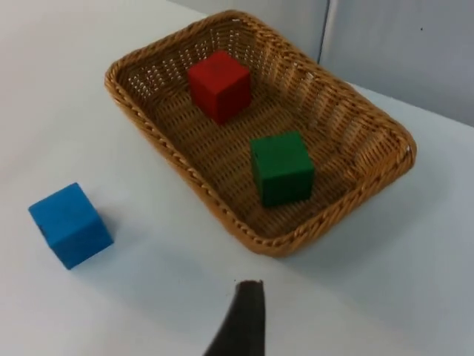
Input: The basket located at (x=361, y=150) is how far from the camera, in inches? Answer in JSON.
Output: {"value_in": 18.3}
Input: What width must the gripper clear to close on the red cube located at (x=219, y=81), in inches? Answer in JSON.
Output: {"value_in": 2.9}
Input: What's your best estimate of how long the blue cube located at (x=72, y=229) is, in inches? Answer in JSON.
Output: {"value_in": 2.6}
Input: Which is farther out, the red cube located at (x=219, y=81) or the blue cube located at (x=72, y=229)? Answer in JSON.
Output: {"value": "red cube"}
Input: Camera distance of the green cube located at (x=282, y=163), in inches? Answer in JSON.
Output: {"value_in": 16.3}
